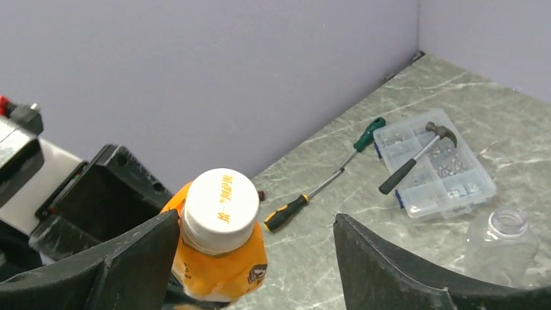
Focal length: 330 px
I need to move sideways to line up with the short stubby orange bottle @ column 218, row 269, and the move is 1.7 cm left.
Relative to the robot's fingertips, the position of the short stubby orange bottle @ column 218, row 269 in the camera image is lower.
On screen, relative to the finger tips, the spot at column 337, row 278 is lower.
